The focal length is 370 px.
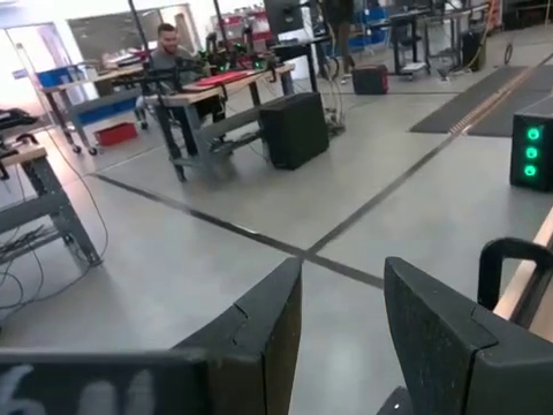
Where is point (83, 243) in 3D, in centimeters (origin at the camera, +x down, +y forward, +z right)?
(26.0, 279.8, -137.0)

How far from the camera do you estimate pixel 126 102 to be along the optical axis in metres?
6.222

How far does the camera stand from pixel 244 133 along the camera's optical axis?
159.93 inches

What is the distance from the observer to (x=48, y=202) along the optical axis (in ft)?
8.824

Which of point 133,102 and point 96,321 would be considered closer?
point 96,321

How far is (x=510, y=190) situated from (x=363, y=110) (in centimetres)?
281.2

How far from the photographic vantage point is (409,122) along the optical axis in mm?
3968

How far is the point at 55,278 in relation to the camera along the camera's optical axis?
2.720m

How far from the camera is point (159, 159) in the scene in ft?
15.882

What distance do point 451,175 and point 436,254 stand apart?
1.006 meters

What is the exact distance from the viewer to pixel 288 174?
11.312ft

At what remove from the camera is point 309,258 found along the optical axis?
2213 millimetres

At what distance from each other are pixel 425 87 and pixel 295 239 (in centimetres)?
386.9

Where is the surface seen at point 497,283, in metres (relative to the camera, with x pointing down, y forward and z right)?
(0.115, 0.537, 0.337)

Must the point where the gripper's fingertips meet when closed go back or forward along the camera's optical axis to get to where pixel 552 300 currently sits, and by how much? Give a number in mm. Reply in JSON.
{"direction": "forward", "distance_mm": 343}

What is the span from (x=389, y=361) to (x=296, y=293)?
1.553 meters

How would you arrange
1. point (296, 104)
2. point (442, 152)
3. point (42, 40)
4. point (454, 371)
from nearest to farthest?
1. point (454, 371)
2. point (442, 152)
3. point (296, 104)
4. point (42, 40)

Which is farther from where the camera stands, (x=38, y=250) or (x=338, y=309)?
(x=38, y=250)

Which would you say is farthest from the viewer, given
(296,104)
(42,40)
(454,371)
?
(42,40)

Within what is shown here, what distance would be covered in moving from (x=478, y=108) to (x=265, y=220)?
2797 mm

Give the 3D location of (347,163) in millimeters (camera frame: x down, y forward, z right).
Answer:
(-407, 3387, 654)

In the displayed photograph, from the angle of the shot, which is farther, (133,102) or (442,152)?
(133,102)

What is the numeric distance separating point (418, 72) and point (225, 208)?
443.7 cm

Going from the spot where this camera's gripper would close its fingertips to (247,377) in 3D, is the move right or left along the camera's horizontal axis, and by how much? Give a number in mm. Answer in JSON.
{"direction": "left", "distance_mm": 25}

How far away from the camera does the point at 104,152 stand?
222.32 inches

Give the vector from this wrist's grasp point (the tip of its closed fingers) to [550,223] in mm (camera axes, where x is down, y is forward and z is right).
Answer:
(6, 468, 435)

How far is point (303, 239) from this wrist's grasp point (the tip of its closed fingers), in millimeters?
2320
